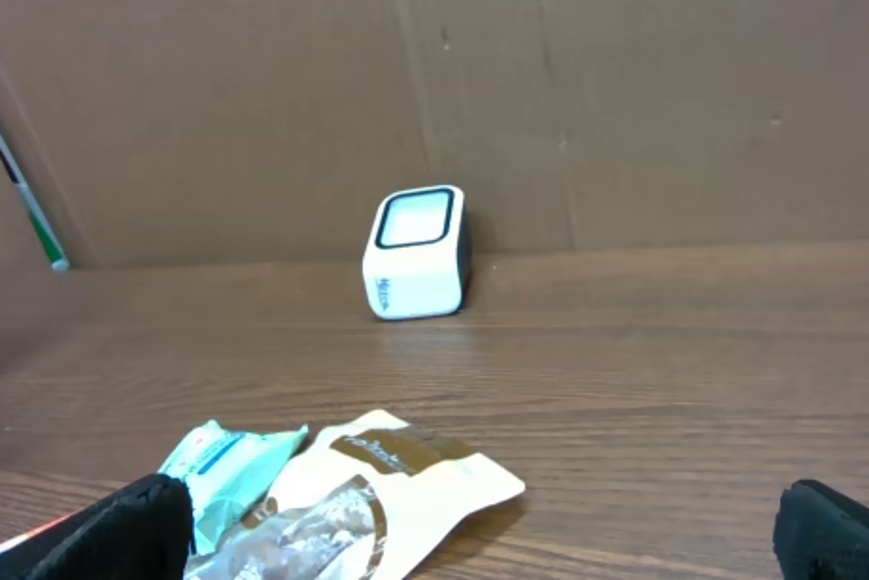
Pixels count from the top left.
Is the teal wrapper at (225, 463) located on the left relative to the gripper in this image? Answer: Yes
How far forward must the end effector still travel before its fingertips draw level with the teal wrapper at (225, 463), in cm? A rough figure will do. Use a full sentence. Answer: The forward offset of the teal wrapper at (225, 463) from the gripper's fingertips along the approach axis is 22 cm.
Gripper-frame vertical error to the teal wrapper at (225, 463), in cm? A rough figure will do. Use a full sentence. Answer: The up/down offset of the teal wrapper at (225, 463) from the tool axis, in the tool frame, is 18 cm down.
